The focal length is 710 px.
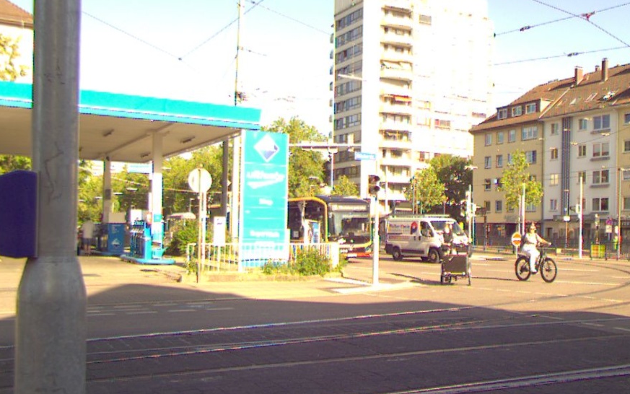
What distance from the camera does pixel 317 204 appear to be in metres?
34.5

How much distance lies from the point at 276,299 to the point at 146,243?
1305 cm

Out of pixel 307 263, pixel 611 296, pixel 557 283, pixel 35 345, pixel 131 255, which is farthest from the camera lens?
pixel 131 255

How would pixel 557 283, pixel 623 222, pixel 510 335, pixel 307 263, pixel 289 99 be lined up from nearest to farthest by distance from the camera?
pixel 510 335, pixel 557 283, pixel 307 263, pixel 289 99, pixel 623 222

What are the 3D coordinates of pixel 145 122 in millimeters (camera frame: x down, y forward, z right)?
(-2496, 25596, -5925)

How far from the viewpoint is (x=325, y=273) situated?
782 inches

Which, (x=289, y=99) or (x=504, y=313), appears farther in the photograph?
(x=289, y=99)

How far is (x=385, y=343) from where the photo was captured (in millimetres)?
8102

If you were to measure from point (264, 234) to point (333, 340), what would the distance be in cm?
1193

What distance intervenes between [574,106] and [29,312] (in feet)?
237

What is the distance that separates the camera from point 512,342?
26.8 ft

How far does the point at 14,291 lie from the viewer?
14814mm

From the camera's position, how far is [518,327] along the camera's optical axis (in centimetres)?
940

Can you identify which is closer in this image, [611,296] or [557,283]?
[611,296]

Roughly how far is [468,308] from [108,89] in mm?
14688

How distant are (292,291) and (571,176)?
66797 mm

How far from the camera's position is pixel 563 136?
252ft

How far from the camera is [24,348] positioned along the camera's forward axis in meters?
7.89

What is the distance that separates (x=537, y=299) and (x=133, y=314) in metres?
7.23

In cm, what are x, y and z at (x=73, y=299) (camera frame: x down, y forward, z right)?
(195, 1423, -472)

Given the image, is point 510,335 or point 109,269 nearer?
point 510,335

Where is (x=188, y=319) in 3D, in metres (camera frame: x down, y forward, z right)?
(1.69, 10.23, -1.79)

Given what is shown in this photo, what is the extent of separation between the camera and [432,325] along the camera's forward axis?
9.64 meters
